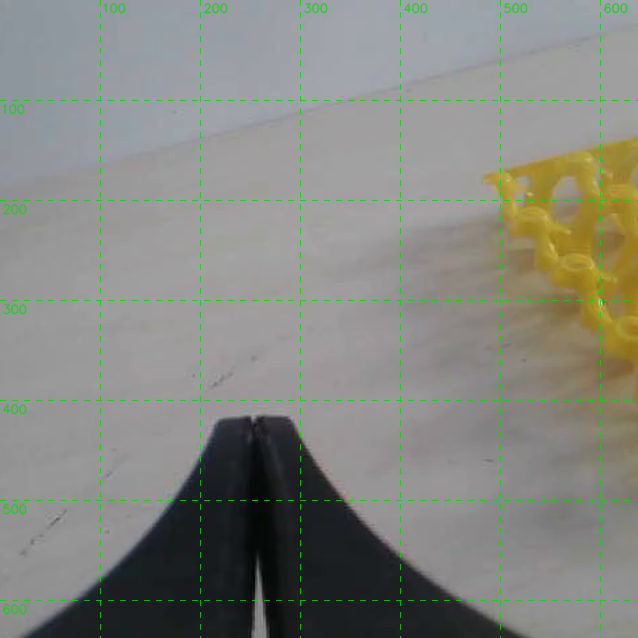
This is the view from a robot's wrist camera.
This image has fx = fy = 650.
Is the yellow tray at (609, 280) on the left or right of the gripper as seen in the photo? Right
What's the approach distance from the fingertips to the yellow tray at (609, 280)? ~21.2 cm
